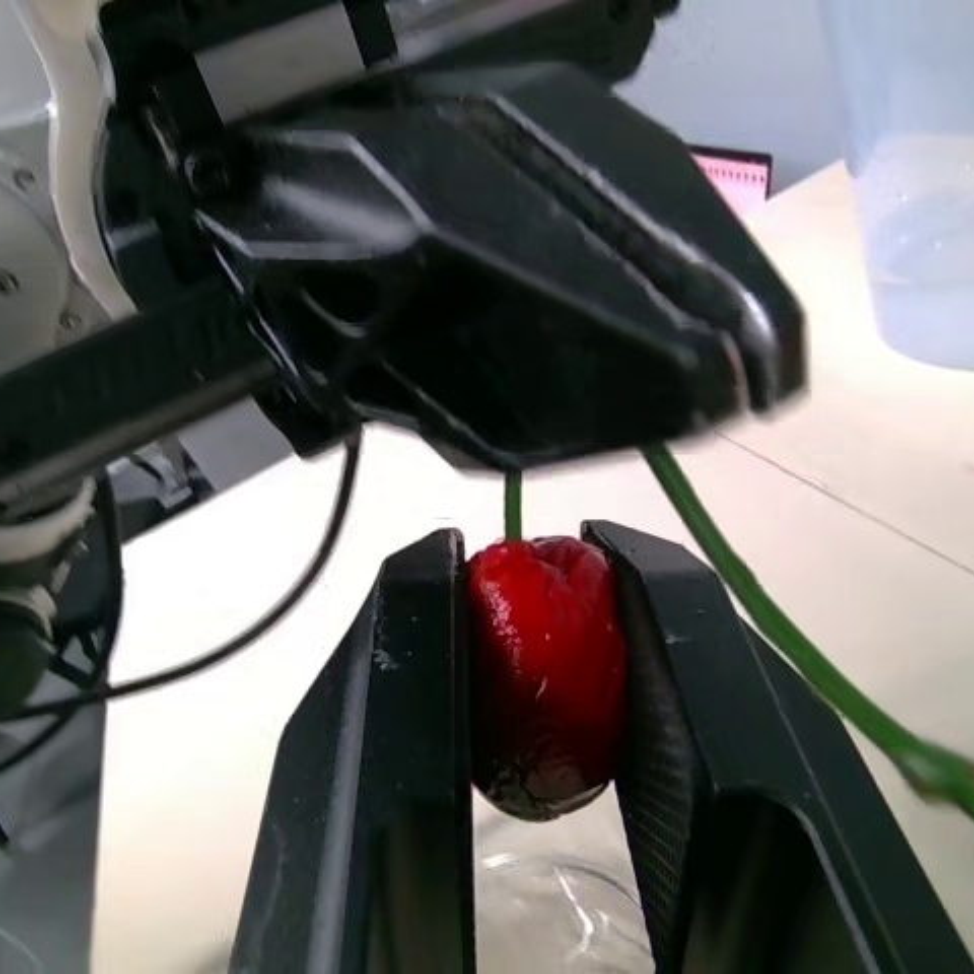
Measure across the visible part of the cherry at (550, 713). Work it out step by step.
Physical size ≈ 2.7 cm
Edge pixels: (545, 539), (554, 817)
Apparent size = √((554 - 545)² + (817 - 539)²) = 278 px
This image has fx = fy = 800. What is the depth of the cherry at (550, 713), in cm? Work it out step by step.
Distance from the camera = focal length · physical size / apparent size = 800 · 2.7 / 278 = 7.8 cm
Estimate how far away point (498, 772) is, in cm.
7.4
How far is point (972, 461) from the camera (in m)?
0.359
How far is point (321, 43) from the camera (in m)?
0.092
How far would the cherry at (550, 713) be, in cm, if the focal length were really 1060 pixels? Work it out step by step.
Distance from the camera = focal length · physical size / apparent size = 1060 · 2.7 / 278 = 10.3 cm
